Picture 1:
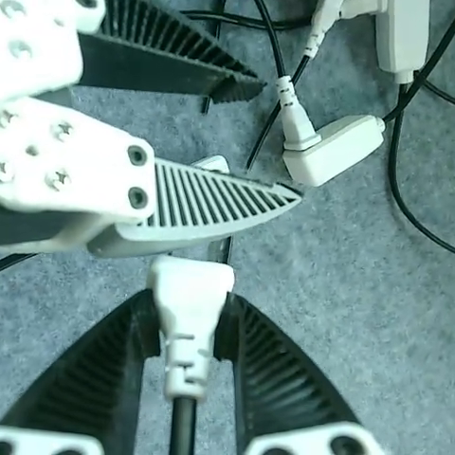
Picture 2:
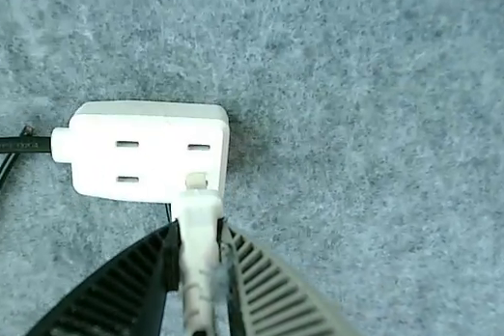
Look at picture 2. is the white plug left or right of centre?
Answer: left
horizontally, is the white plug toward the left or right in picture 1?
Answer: right
